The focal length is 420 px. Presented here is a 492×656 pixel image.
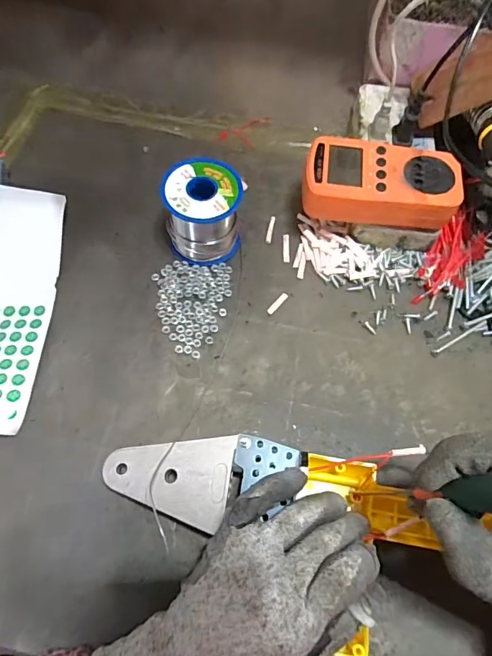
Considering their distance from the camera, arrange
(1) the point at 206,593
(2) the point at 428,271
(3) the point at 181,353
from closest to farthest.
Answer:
1. (1) the point at 206,593
2. (3) the point at 181,353
3. (2) the point at 428,271

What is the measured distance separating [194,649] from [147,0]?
0.690m

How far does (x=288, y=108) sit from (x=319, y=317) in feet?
0.866

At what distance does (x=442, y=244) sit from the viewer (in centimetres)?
39.3

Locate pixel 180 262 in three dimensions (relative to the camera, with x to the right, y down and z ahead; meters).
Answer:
(-0.059, -0.059, 0.386)

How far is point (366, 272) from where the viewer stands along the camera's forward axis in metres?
0.388

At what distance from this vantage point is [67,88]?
48.6 centimetres

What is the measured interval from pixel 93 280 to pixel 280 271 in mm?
167

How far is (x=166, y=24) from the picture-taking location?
548 millimetres

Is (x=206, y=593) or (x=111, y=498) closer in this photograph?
(x=206, y=593)

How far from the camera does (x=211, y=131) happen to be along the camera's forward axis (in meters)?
0.466

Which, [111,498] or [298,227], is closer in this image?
[111,498]

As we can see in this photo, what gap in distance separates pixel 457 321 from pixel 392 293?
0.199 feet

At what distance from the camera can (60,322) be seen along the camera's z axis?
35.3cm

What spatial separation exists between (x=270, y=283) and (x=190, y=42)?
14.22 inches

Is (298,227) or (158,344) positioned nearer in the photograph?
(158,344)

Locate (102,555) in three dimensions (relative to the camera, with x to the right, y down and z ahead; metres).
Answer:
(-0.098, 0.155, 0.280)

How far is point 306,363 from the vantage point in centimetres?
35.1

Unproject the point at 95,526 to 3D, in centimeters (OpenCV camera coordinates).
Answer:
(-10.5, 13.8, 28.8)

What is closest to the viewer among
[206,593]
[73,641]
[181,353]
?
[206,593]

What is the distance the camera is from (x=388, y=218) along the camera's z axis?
0.360 meters

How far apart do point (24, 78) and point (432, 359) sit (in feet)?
1.738

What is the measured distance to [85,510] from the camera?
0.292 meters
